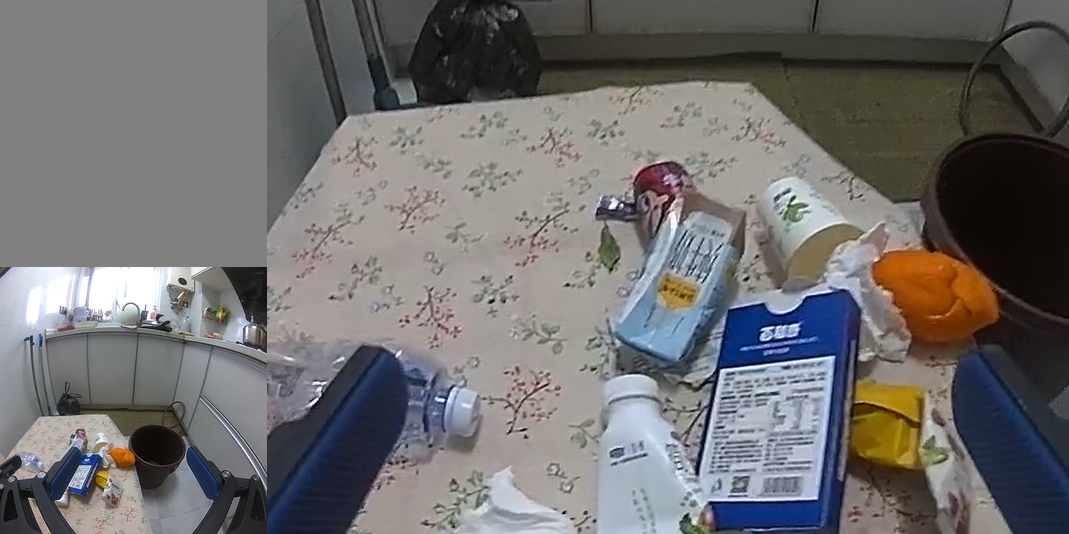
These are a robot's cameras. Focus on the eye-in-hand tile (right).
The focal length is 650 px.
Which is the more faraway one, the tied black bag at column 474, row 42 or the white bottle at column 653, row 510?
tied black bag
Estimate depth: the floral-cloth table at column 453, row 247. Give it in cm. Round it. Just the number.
52
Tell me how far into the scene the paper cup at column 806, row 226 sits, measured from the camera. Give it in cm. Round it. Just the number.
47
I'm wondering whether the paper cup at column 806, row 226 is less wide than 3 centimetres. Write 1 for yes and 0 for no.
0
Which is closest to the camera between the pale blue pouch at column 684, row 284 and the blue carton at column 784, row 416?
blue carton
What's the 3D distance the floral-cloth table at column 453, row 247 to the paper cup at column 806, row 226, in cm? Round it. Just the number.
29
